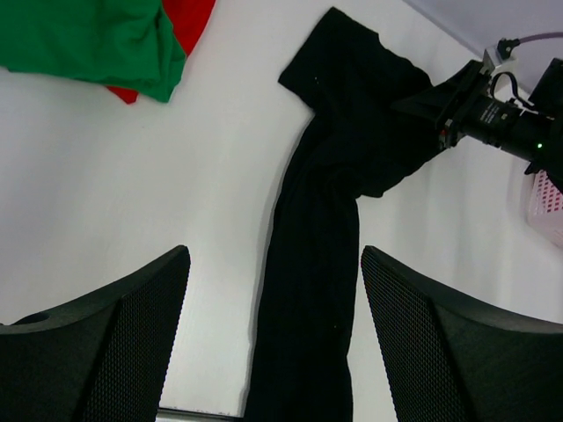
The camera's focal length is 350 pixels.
In the photo, the green cloth t-shirt seen at column 118, row 43 is found to the left of the gripper.
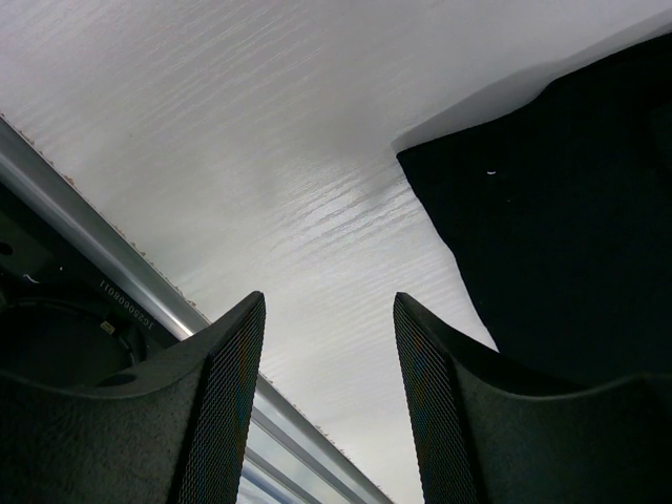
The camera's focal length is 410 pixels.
In the photo, the black cloth seen at column 547, row 198 is found to the right of the gripper.
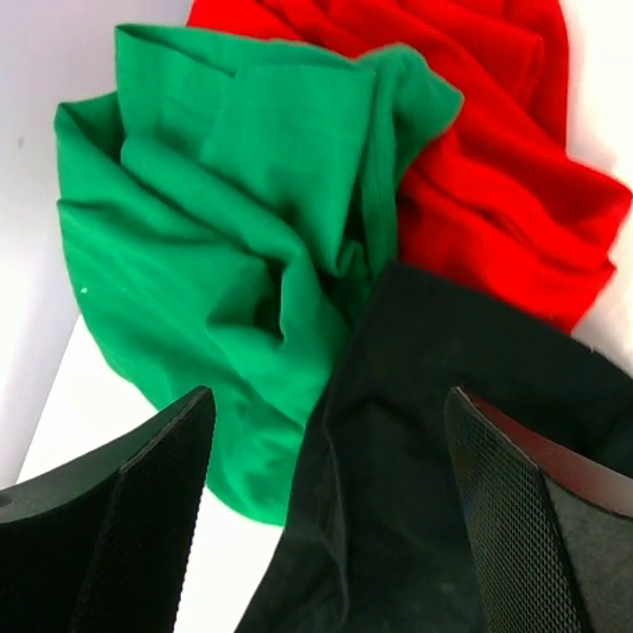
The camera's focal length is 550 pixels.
In the photo, the black cloth seen at column 369, row 585 is found to the right of the gripper.
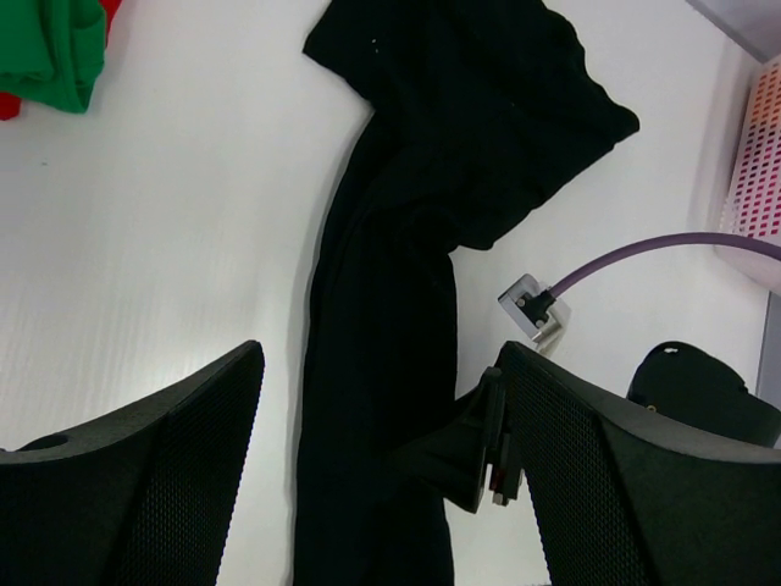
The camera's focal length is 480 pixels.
In the photo, the green cloth t-shirt seen at column 53, row 39 is found to the left of the gripper.
